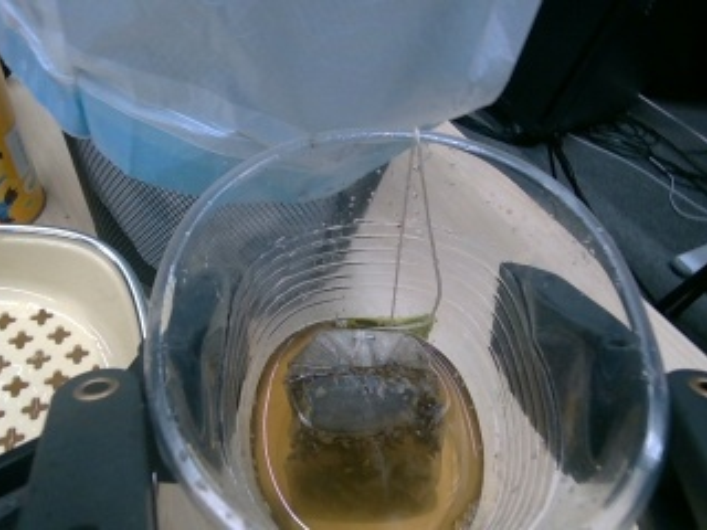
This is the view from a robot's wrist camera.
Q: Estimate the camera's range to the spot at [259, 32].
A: About 0.145 meters.
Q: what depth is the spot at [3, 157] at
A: 0.281 meters.
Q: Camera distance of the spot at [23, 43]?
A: It's 0.184 meters away.
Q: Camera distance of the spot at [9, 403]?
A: It's roughly 0.154 meters from the lens.
